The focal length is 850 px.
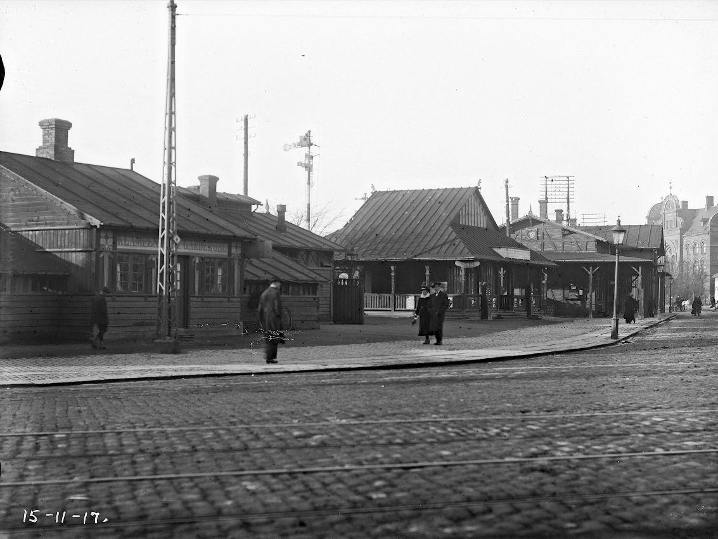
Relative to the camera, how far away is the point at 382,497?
5.90m

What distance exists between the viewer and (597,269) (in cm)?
5289

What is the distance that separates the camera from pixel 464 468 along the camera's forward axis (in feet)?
22.5

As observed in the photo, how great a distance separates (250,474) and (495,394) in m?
6.09

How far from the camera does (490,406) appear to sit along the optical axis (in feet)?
35.0

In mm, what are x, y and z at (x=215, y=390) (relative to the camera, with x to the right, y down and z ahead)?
(-2113, 1791, 12588)

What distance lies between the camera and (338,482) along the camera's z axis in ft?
20.9

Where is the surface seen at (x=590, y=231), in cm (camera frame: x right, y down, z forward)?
(1936, -321, 7135)

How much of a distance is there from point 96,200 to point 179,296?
3.57 meters

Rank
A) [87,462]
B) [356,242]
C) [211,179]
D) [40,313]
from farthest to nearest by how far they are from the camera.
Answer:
[356,242]
[211,179]
[40,313]
[87,462]

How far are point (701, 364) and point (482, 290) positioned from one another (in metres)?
26.5

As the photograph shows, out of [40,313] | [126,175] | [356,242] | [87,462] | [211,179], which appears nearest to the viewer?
[87,462]

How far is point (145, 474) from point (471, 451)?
282 cm

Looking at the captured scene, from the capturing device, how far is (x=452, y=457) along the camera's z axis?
24.0ft

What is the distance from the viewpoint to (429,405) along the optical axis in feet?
35.3

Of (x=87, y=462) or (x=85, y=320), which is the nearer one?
(x=87, y=462)

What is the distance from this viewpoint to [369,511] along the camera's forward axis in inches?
217

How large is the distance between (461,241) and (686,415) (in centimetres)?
3397

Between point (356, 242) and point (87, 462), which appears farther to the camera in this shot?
point (356, 242)

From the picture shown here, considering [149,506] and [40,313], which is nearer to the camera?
[149,506]

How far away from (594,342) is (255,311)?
10990 millimetres

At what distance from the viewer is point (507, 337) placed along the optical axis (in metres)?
28.1

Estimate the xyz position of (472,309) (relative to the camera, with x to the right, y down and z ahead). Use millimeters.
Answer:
(5769, 2015, 43369)
